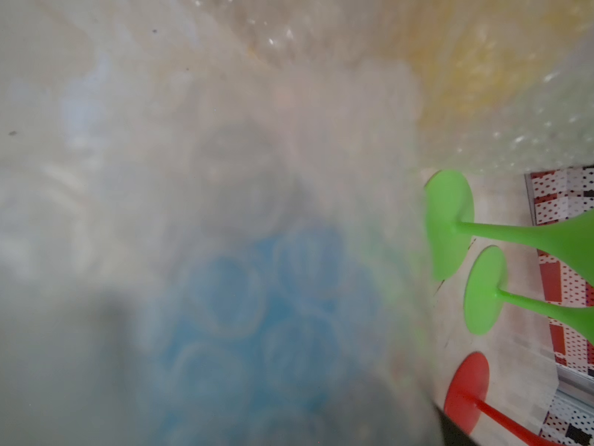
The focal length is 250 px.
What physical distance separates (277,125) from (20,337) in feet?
0.36

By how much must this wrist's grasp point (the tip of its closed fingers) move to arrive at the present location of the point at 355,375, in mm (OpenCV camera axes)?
(40, 33, 53)

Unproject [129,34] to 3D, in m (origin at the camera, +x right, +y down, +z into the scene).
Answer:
(-0.056, -0.059, 0.079)

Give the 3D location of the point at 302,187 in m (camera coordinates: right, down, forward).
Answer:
(0.002, -0.015, 0.118)

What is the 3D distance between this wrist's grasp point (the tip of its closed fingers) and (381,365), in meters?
0.10

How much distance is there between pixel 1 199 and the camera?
0.219ft

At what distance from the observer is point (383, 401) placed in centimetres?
7.2

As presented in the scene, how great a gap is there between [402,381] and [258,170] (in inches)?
6.86

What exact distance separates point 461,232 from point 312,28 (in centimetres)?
17.1

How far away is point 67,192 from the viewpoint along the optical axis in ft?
0.24

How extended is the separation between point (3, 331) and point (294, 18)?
0.15 metres

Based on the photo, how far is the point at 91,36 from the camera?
0.243 feet

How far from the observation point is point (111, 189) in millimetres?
80

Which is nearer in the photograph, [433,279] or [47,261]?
[47,261]

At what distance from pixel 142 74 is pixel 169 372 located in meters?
0.10

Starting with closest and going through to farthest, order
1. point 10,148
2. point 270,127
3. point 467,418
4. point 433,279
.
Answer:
point 10,148 → point 270,127 → point 433,279 → point 467,418

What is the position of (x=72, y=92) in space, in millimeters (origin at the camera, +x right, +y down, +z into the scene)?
(-71, -38, 73)

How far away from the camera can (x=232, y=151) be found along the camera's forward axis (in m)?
0.10

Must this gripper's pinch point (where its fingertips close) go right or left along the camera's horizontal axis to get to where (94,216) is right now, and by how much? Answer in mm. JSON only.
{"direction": "left", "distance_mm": 61}

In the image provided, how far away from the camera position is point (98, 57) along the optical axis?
76mm

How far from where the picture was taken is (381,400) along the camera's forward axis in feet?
0.24

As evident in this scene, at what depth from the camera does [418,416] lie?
185mm

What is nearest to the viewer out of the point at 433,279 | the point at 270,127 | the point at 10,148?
the point at 10,148

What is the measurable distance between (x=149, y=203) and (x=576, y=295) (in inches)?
20.74

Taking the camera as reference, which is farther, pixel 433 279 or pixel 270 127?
pixel 433 279

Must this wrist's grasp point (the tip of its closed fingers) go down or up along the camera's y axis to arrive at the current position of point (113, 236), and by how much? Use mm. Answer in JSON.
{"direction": "up", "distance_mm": 45}

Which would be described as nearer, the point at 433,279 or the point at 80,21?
the point at 80,21
